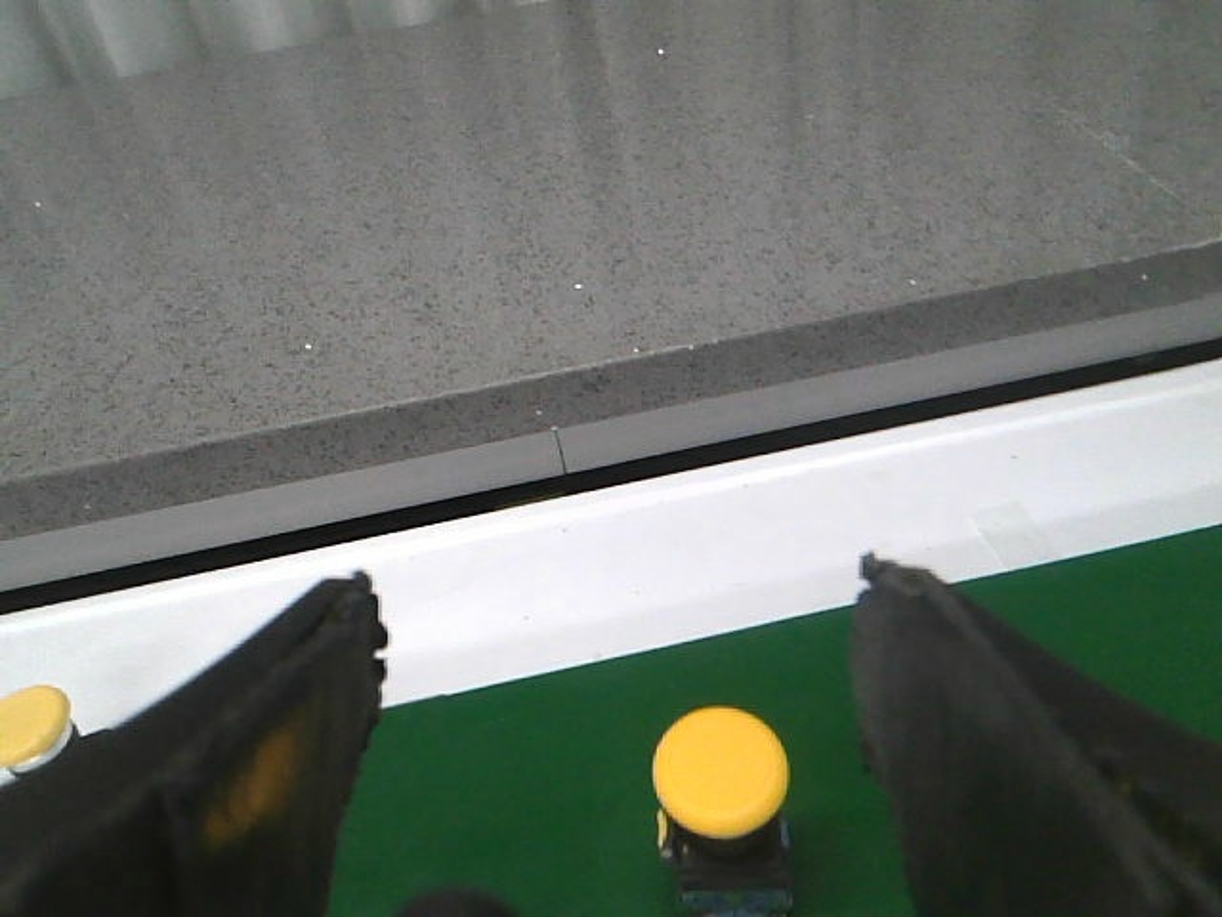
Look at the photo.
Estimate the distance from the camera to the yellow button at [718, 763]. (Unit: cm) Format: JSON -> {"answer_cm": 27.5}
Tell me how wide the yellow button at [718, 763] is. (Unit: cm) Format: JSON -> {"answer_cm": 3.9}
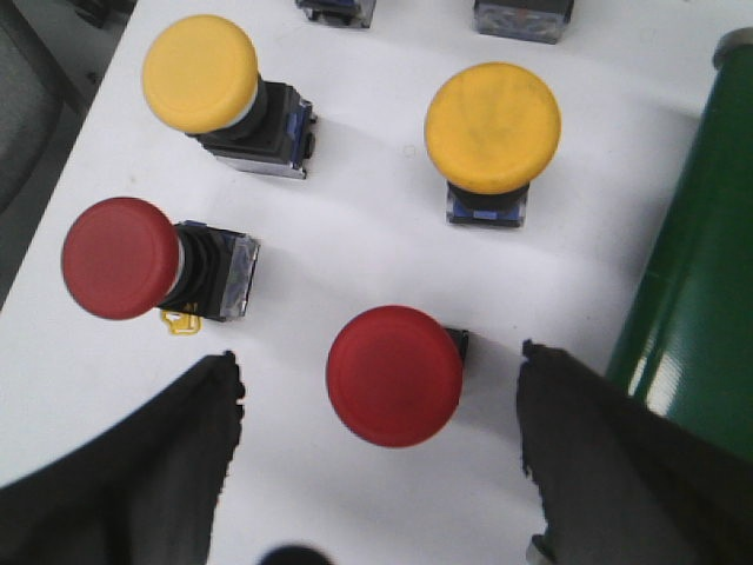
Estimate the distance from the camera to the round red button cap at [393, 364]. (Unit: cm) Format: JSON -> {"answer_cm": 15.9}
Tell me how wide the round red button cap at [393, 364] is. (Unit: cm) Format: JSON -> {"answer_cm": 3.7}
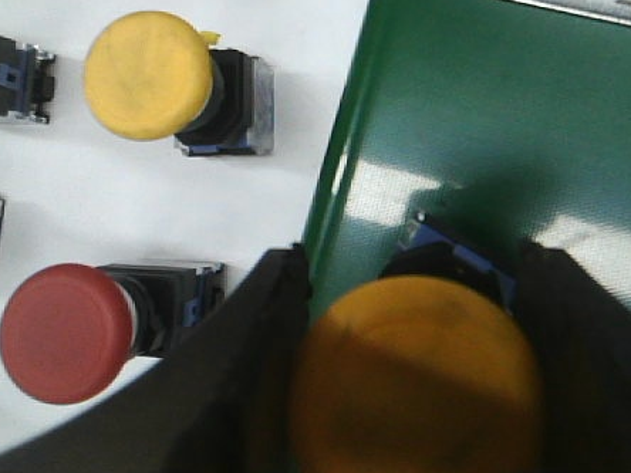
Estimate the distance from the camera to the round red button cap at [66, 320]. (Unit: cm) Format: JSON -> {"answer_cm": 19.2}
